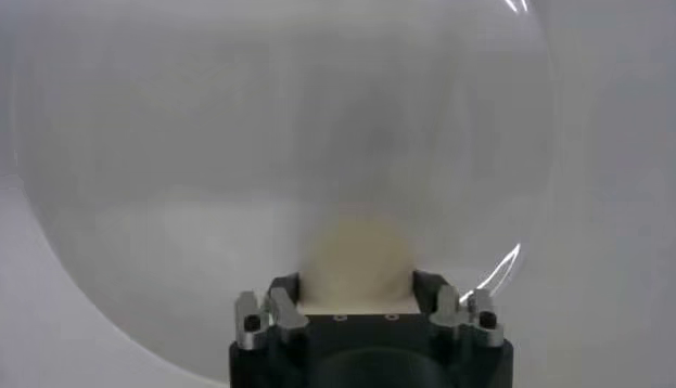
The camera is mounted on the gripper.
depth at the plate located at (208, 156) ... 21.6 cm.
point (378, 195) depth value ... 23.3 cm.
which farther point (236, 193) or point (633, 345) ... Point (633, 345).
distance between point (217, 237) and the plate located at (208, 156) ... 5.0 cm.
point (519, 57) z-depth ... 23.4 cm.
point (236, 193) / point (222, 55) distance ... 8.2 cm.
